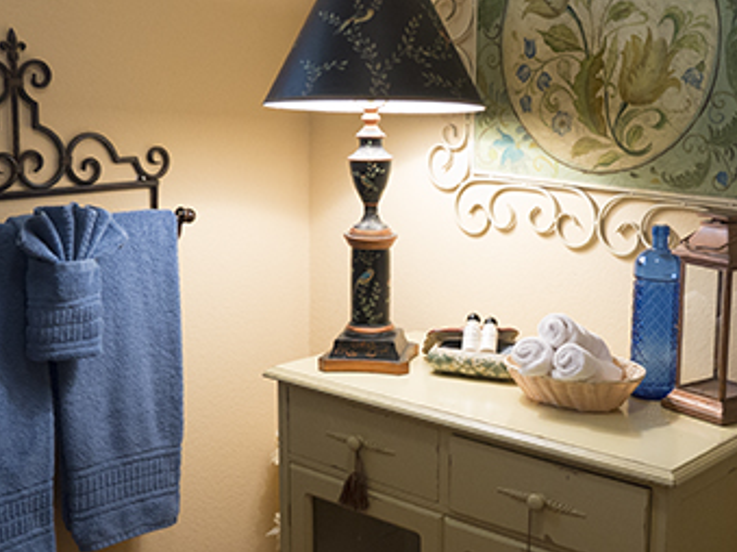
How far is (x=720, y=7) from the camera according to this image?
5.48ft

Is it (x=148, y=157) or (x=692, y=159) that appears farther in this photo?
(x=148, y=157)

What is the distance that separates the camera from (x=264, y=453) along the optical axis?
2.37 m

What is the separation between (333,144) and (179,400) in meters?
0.65

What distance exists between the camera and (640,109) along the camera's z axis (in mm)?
1795

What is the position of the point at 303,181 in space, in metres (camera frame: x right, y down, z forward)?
(-0.14, -0.21, 2.37)

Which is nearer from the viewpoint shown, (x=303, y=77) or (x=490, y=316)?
(x=303, y=77)

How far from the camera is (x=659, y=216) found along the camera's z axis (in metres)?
1.79

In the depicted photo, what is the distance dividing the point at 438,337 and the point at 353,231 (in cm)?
25

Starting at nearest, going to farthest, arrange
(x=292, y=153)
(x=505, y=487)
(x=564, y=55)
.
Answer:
(x=505, y=487)
(x=564, y=55)
(x=292, y=153)

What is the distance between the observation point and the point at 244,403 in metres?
2.32

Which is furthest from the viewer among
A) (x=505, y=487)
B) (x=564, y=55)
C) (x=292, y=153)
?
(x=292, y=153)

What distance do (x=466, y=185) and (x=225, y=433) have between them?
744 millimetres

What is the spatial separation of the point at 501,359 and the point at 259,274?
0.71 m

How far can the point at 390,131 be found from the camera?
219 centimetres

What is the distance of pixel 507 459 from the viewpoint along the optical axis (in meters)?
1.59

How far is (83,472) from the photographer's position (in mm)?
1925

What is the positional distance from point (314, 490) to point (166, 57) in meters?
0.88

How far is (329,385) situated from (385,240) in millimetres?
278

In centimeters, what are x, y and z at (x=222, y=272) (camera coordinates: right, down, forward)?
(-30, -1, 224)

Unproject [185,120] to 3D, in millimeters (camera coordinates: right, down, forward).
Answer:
(-361, -309, 2126)

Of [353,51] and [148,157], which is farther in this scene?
[148,157]

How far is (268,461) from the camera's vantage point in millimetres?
2383
